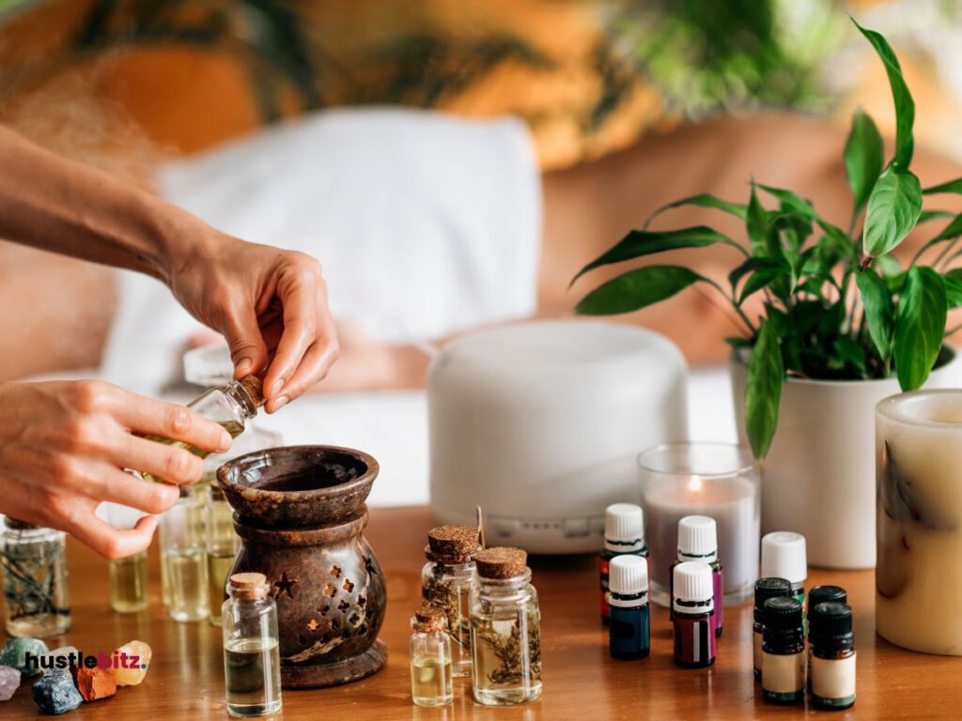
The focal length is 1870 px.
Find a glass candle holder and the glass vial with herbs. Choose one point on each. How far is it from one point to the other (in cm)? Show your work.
Glass candle holder: pixel (702, 495), depth ≈ 109.8 cm
Glass vial with herbs: pixel (505, 629), depth ≈ 96.4 cm
Offset in the image plane ≈ 13.1 cm
Depth offset = 109.8 − 96.4 = 13.4 cm
Total distance = √(offset in the image plane² + depth offset²) = √(13.1² + 13.4²) = 18.7 cm
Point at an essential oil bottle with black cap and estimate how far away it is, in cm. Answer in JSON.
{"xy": [783, 651], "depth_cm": 96.3}
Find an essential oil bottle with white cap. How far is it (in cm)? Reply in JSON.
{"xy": [620, 543], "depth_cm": 107.1}
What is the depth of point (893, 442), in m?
1.003
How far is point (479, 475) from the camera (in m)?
1.172
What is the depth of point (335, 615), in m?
0.989
